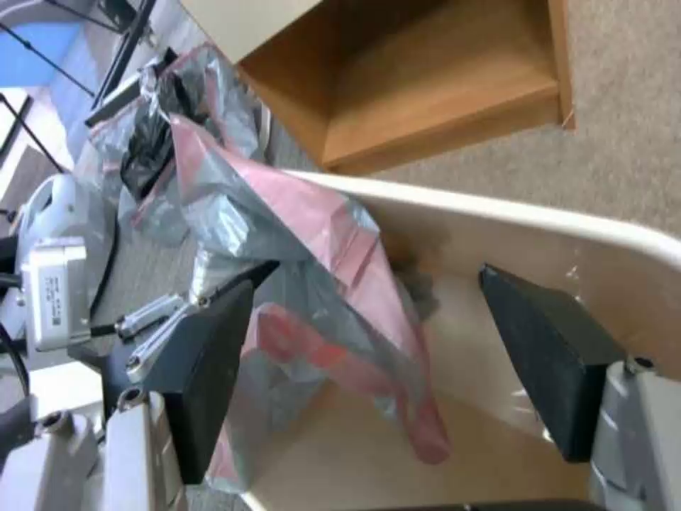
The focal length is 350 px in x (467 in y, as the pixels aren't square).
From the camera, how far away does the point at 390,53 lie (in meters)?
0.640

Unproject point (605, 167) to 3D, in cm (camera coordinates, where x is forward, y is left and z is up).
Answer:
(42.9, -33.5, 8.6)

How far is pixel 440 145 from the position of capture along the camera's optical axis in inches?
22.57

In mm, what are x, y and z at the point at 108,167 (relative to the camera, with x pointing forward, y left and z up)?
(1228, 829, 243)

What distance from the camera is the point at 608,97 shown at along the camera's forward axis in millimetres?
456

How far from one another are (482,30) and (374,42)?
0.705 feet

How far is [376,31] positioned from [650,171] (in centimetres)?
48.4

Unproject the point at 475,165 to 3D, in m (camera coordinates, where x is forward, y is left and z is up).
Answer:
(0.539, -0.213, 0.109)

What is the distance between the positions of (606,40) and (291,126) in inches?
19.08

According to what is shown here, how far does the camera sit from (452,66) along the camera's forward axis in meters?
0.548

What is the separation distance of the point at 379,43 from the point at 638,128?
42.9cm

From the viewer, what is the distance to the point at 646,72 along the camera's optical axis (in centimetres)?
44.3

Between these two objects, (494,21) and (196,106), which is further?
(196,106)

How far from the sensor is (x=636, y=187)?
15.91 inches

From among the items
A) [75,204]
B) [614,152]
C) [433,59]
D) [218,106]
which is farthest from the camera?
[75,204]

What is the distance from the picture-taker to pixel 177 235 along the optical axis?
103.9 cm

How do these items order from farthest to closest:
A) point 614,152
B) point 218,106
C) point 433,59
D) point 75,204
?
point 75,204 > point 218,106 > point 433,59 > point 614,152

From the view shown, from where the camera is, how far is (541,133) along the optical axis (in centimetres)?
49.1

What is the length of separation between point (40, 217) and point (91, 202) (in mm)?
164

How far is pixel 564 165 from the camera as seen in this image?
0.458 metres

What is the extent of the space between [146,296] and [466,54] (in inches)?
39.64

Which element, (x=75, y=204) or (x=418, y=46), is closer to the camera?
(x=418, y=46)
